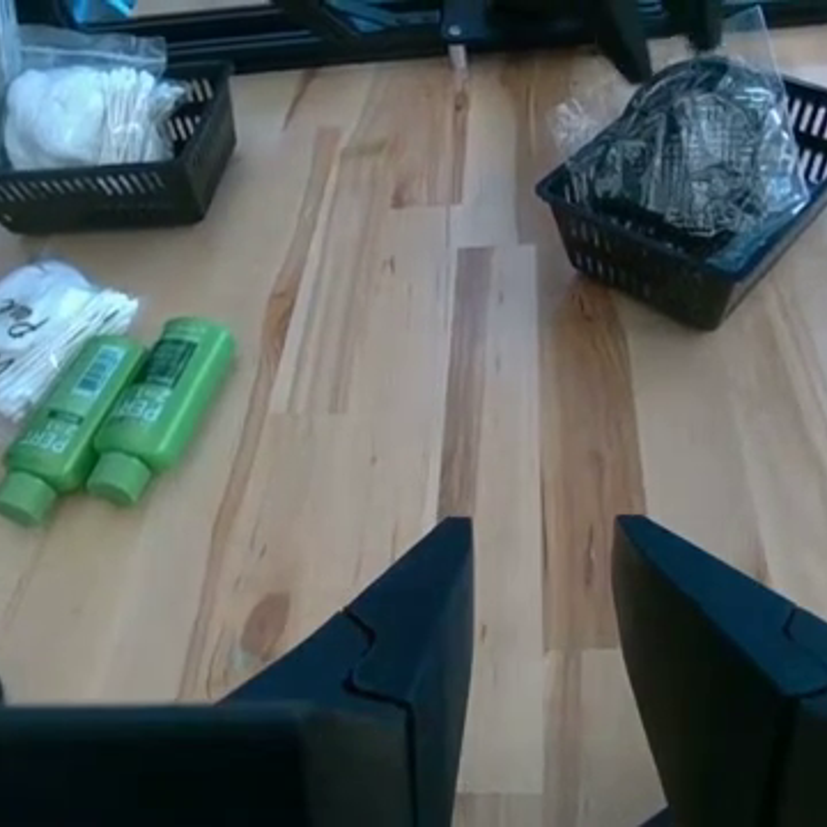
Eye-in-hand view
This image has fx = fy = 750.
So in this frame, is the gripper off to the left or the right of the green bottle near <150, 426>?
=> right
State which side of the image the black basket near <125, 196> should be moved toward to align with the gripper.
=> right
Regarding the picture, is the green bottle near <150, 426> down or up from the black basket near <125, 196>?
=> down
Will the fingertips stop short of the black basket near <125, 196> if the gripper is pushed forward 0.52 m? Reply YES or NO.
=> NO
